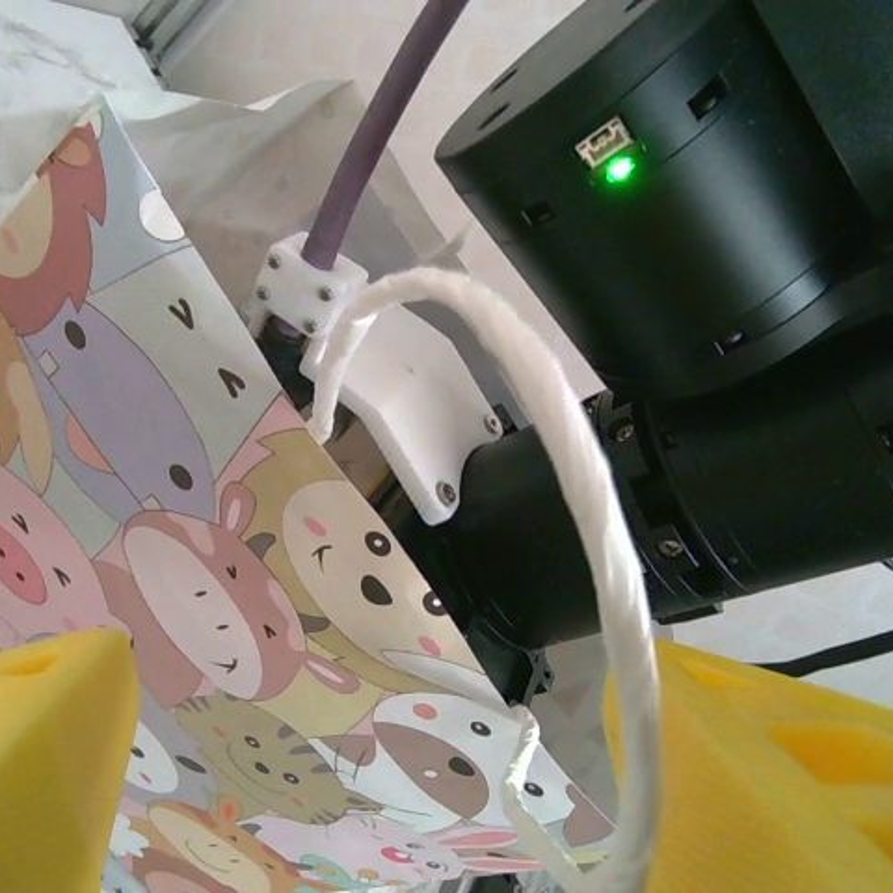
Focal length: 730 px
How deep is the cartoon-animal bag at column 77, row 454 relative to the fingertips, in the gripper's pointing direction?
7.5 cm
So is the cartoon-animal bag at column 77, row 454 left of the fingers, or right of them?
left
